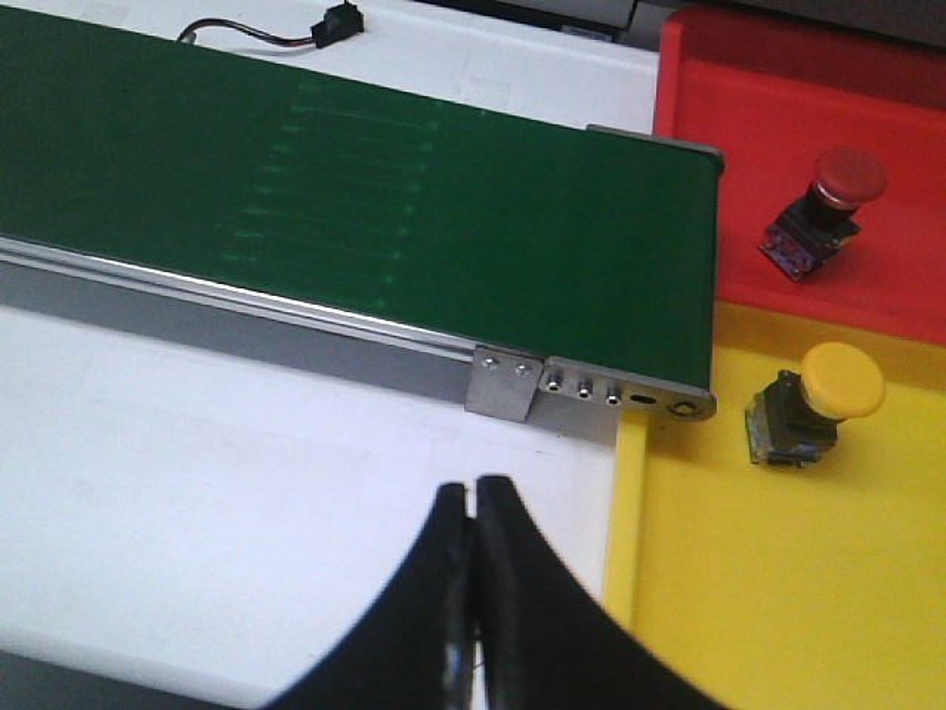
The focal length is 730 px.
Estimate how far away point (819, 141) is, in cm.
51.9
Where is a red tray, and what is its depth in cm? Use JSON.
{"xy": [766, 89], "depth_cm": 54.1}
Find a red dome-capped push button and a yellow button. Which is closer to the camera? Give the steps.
Red dome-capped push button: pixel (849, 173), depth: about 39.4 cm
Yellow button: pixel (843, 380), depth: about 33.2 cm
Compare the depths: 33.2 < 39.4
Answer: yellow button
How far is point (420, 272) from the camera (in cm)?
35.2
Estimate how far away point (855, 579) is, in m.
0.363
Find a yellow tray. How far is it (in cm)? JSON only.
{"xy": [787, 587], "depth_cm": 35.8}
